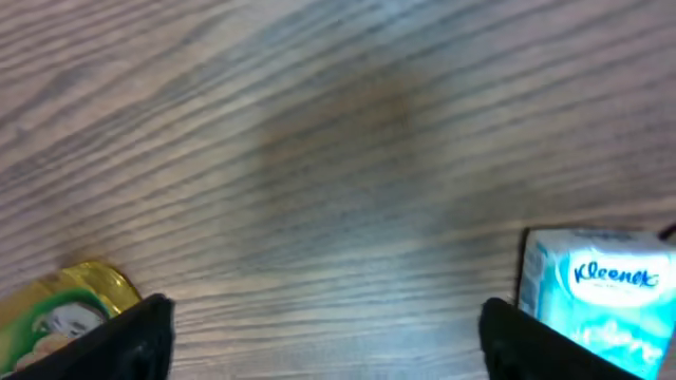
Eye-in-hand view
[request] Gripper tips nearest to the Kleenex pack at <602, 287> or the bottle at <60, 309>?
[reply] The Kleenex pack
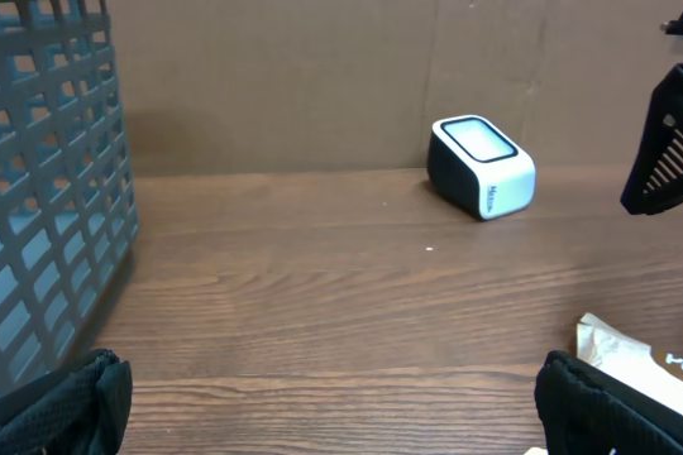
[request] Gripper tips nearest to the scanner at <483, 164> or the basket at <27, 190>?
[reply] The basket
